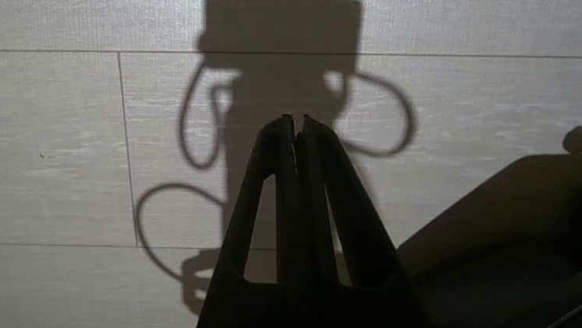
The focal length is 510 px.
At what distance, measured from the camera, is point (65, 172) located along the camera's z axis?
1.526 ft

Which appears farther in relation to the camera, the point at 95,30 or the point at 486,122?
the point at 486,122

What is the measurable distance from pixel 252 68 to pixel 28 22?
19.3 cm

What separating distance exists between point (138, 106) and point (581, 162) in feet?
1.351

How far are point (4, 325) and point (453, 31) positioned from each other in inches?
21.58

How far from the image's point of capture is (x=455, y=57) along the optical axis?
0.442 metres

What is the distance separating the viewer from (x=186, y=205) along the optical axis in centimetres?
48.6

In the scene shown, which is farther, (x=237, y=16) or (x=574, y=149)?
(x=574, y=149)

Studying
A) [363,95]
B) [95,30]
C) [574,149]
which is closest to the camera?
[95,30]

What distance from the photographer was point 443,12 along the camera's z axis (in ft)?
1.397

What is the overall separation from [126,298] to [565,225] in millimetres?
453

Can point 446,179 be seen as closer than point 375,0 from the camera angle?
No

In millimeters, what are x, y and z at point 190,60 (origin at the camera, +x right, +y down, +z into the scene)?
(-87, -89, 428)

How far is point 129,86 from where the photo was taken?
0.435 meters

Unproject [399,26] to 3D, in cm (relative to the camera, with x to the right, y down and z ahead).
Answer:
(8.9, -11.5, 42.8)

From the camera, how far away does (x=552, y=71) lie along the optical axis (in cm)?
45.3

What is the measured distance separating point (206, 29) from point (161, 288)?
274mm

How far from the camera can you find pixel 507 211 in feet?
1.666

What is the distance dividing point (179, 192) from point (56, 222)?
131mm

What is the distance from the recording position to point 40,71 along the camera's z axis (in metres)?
0.424

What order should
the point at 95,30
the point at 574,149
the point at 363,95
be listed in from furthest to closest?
the point at 574,149, the point at 363,95, the point at 95,30

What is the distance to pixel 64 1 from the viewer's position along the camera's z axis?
1.318ft

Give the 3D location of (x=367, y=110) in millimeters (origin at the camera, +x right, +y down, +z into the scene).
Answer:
(67, -48, 456)
